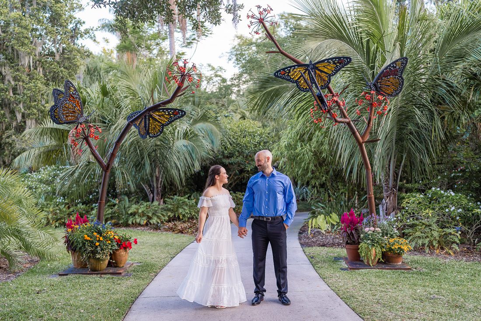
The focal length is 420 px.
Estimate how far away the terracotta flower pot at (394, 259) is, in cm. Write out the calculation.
Edges: (384, 256), (402, 260)
True size ~ 28.7 cm
Size in the image = sqrt((402 - 384)**2 + (260 - 256)**2) = 18 px
Depth = focal length * true size / size in the image = 420 * 28.7 / 18 = 669.7 cm
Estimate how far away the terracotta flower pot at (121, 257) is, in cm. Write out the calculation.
Edges: (120, 248), (120, 267)
True size ~ 29.6 cm
Size in the image = 267 - 248 = 19 px
Depth = focal length * true size / size in the image = 420 * 29.6 / 19 = 654.3 cm
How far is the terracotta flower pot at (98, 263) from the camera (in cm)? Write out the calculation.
Edges: (88, 263), (107, 263)
True size ~ 29.6 cm
Size in the image = 107 - 88 = 19 px
Depth = focal length * true size / size in the image = 420 * 29.6 / 19 = 654.3 cm
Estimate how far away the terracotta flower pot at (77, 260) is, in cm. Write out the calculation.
Edges: (69, 251), (86, 267)
True size ~ 36.3 cm
Size in the image = sqrt((86 - 69)**2 + (267 - 251)**2) = 23 px
Depth = focal length * true size / size in the image = 420 * 36.3 / 23 = 662.9 cm
